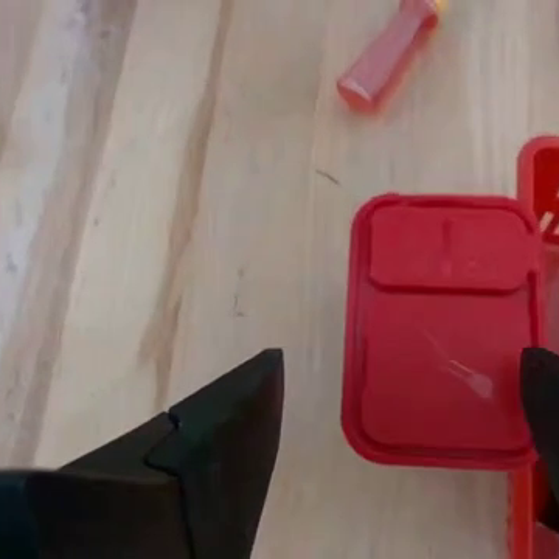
How long is the small red box near (x=444, y=305) at its longest point? Measure in mm. 63 mm
I'm curious how wide the small red box near (x=444, y=305) is. Measure in mm. 44 mm
